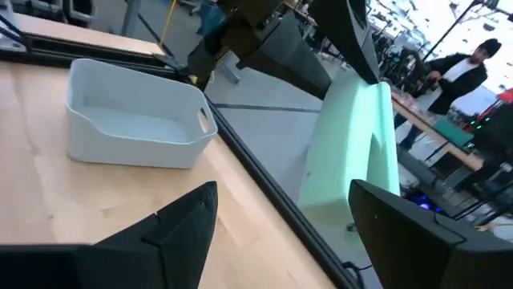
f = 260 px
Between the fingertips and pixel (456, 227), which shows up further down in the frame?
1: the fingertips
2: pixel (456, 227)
2
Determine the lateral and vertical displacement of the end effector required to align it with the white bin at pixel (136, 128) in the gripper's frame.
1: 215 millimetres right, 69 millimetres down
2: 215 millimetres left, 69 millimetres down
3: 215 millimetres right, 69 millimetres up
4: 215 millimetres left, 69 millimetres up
2
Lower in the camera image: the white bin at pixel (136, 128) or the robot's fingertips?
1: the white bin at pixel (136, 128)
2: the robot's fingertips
2
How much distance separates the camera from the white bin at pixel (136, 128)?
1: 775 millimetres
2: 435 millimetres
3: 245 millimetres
2
